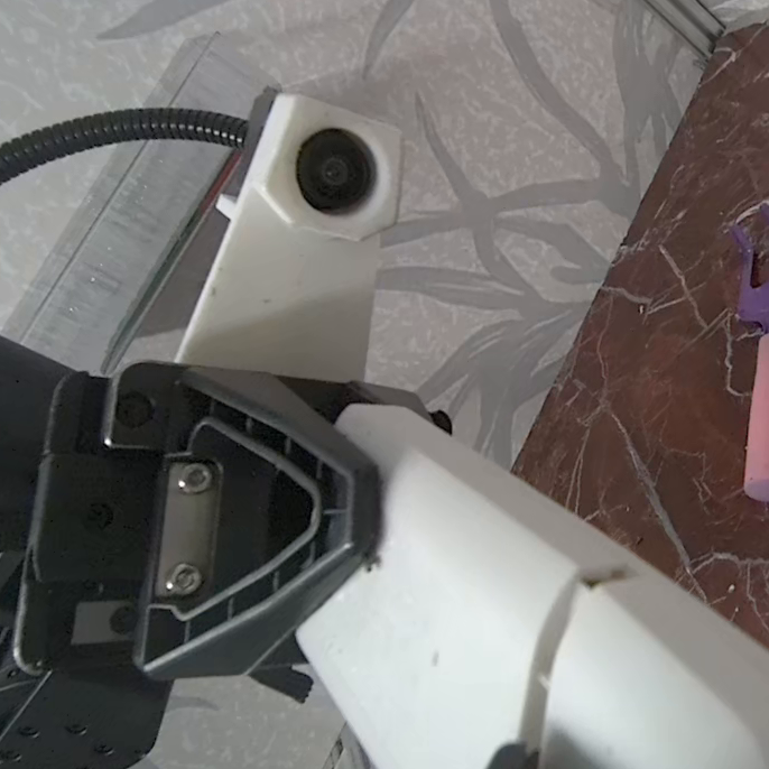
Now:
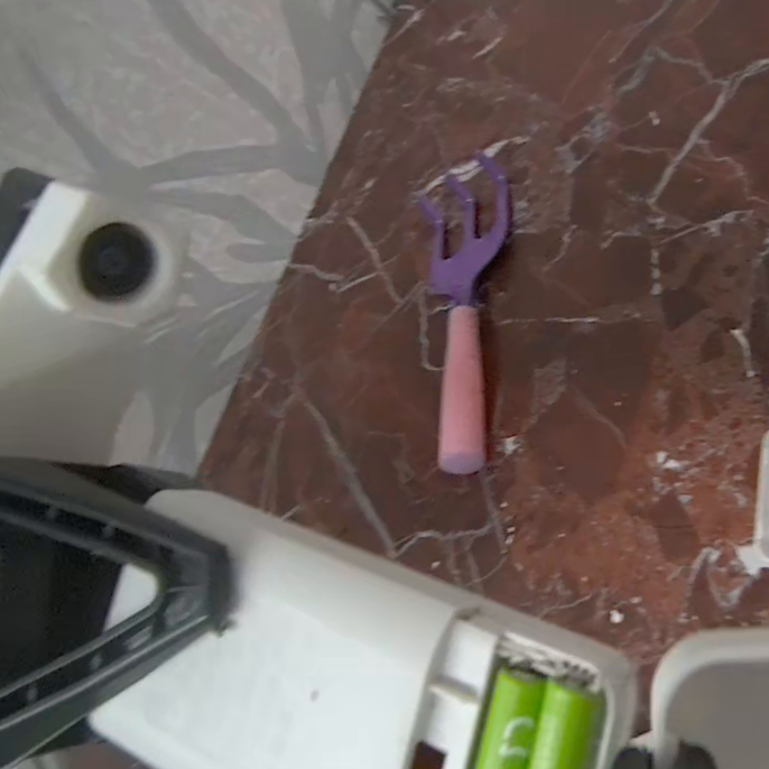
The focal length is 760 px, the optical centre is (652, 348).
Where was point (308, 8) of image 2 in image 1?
[635, 55]
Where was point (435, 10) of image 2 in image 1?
[752, 50]
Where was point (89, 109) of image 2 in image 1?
[459, 147]
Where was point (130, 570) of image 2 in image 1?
moved
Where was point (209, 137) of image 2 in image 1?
[546, 171]
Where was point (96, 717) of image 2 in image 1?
moved
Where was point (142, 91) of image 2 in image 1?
[499, 131]
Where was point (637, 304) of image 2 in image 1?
out of view
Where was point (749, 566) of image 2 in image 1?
out of view
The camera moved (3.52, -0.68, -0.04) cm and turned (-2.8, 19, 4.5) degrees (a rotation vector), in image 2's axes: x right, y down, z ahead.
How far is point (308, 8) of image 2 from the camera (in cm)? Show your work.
Match in image 1: (635, 55)
Lens distortion: small, but non-square pixels can throw off triangulation
Estimated depth ≈ 75.7 cm
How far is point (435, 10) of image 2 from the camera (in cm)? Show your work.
Match in image 1: (752, 50)
Lens distortion: small, but non-square pixels can throw off triangulation
Estimated depth ≈ 69.2 cm
